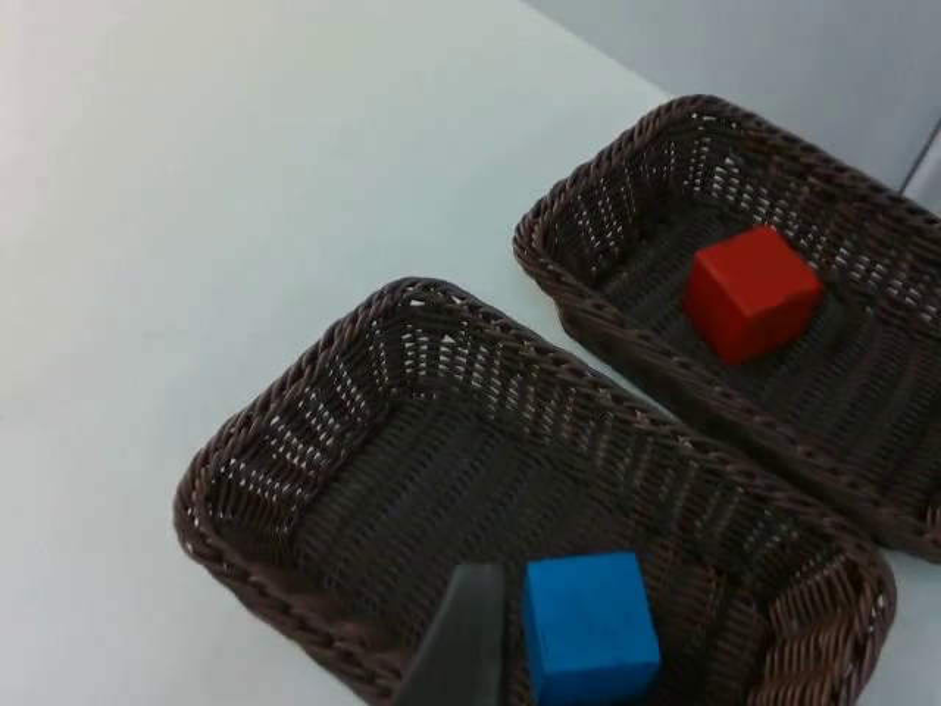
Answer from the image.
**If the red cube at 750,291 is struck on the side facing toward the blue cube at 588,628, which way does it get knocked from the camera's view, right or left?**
Right

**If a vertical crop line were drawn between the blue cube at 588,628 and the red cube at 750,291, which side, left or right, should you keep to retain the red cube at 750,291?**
Right

